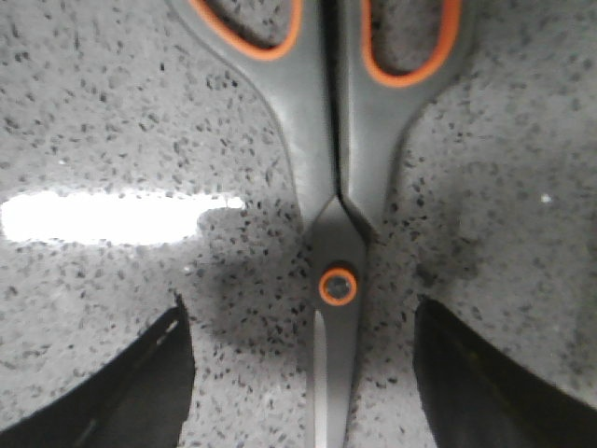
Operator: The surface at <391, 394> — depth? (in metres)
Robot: Looks like 0.141 metres.
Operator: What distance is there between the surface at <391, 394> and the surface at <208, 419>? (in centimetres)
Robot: 5.7 centimetres or so.
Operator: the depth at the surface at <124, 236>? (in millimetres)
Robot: It's roughly 132 millimetres from the lens.
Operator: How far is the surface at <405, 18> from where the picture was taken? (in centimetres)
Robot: 12.0 centimetres.
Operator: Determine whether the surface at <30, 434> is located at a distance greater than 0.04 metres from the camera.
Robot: Yes
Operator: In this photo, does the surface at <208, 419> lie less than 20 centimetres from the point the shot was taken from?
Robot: Yes
